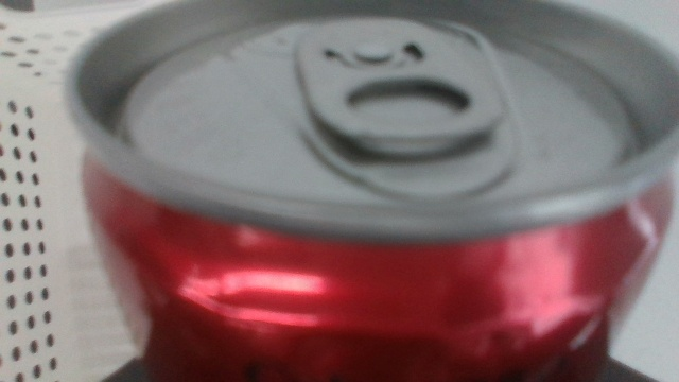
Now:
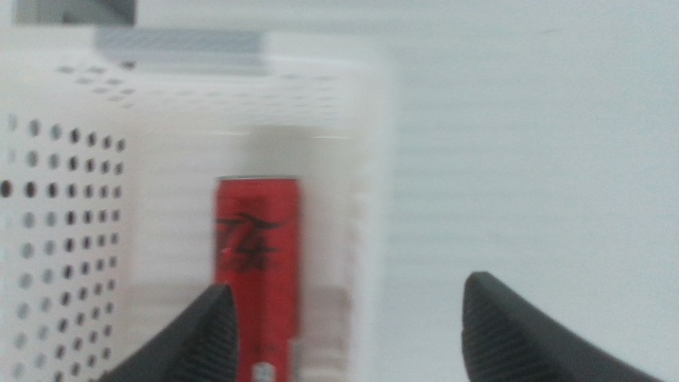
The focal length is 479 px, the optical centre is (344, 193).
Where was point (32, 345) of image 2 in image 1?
out of view
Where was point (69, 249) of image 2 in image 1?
out of view
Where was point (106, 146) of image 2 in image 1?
[27, 112]
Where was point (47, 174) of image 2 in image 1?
out of view
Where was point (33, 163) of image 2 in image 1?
out of view
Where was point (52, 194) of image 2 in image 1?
out of view
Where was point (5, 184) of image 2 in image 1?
out of view
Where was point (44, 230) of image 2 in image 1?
out of view
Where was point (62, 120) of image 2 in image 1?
out of view
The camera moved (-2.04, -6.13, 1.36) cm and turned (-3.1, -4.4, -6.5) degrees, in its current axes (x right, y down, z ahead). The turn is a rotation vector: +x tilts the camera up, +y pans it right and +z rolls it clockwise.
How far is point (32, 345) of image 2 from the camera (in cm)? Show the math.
In image 1: out of view, so can't triangulate
Estimated depth ≈ 25.8 cm
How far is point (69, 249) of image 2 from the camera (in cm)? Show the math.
In image 1: out of view, so can't triangulate
Estimated depth ≈ 28.1 cm
